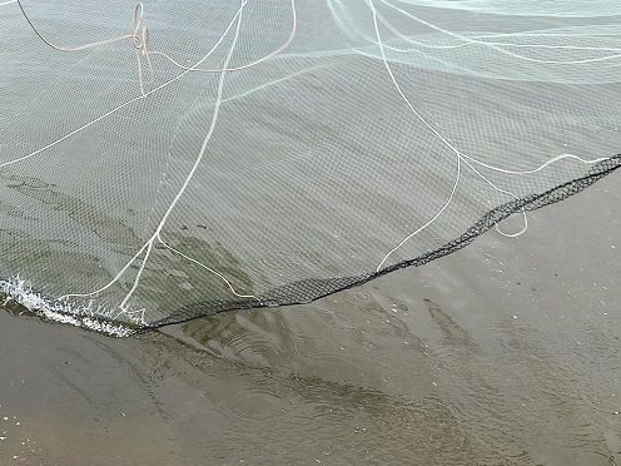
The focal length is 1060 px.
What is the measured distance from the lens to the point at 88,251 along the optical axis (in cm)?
405

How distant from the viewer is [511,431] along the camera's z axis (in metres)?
3.83

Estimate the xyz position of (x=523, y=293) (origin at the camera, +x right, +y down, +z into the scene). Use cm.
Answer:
(86, 25, 457)

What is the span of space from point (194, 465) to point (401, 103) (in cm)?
152

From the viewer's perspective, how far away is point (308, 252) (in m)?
3.84

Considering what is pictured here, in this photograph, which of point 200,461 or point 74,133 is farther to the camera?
point 74,133

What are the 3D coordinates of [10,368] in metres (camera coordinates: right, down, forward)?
(-1.07, 0.49, 3.72)

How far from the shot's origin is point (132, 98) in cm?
413

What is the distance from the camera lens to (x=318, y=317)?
13.9 feet

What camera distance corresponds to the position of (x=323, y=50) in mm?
4151

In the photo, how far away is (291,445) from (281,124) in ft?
4.00

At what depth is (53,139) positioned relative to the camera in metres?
4.26

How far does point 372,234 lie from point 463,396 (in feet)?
2.25

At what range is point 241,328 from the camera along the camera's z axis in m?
4.10

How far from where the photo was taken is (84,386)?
370 cm

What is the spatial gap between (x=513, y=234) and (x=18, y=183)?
7.25 feet

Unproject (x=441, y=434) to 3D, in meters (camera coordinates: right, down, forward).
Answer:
(0.43, 0.68, 3.77)

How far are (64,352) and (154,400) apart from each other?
1.34ft

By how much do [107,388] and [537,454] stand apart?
57.9 inches
